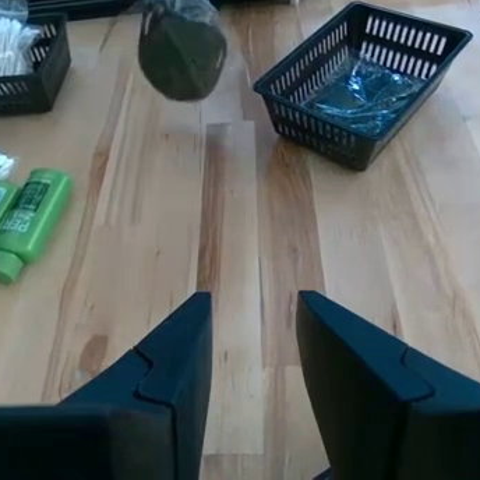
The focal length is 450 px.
Operator: Would the black basket near column 412, row 45 be in the half of this photo touching the neighbouring image if the neighbour went on the left?
Robot: no
Operator: For someone standing behind the camera and looking the same way, is the black basket near column 412, row 45 to their right or left?
Robot: right
